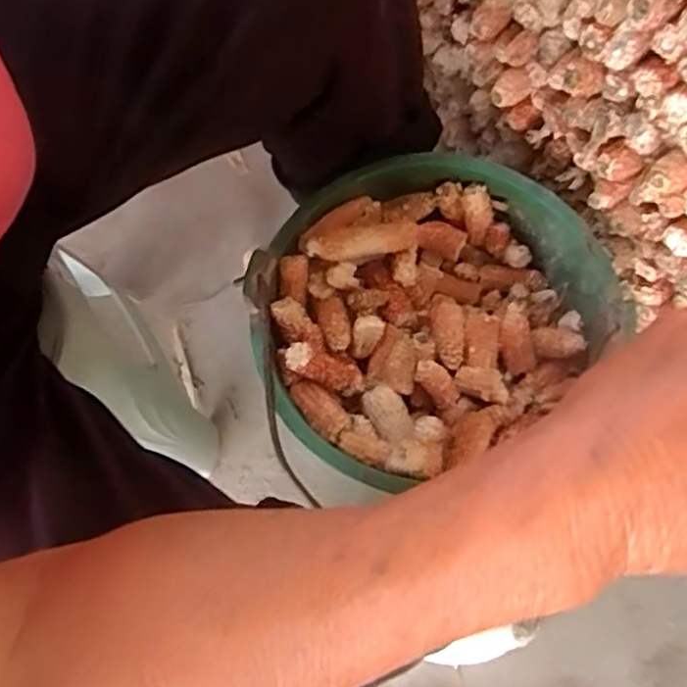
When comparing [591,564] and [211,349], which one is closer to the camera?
[591,564]

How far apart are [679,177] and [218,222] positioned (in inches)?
23.31

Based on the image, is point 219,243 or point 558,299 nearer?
point 558,299

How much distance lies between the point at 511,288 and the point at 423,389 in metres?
0.139

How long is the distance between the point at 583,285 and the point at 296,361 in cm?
26.4

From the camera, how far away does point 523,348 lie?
1.973ft

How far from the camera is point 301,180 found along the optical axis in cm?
66.6

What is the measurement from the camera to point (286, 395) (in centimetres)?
57.8

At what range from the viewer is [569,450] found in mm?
212

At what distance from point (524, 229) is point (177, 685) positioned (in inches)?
21.15

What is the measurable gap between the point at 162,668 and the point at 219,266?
2.362 feet

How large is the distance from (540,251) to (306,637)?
516mm

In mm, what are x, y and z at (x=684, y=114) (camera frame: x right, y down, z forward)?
(253, -170, 501)

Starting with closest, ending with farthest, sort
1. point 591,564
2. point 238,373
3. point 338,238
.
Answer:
point 591,564
point 338,238
point 238,373

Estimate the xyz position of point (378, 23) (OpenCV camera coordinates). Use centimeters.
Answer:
(2.6, -23.2, 49.0)

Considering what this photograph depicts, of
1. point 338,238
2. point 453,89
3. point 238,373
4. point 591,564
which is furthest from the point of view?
point 238,373

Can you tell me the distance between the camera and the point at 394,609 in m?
0.214

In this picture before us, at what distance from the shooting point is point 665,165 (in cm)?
51.9

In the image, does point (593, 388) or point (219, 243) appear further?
point (219, 243)

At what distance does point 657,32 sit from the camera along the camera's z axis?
48.3 cm

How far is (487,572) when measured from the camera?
209mm

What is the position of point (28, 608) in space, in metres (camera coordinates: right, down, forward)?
(-0.111, 0.094, 0.239)

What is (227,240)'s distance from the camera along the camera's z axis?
35.77 inches
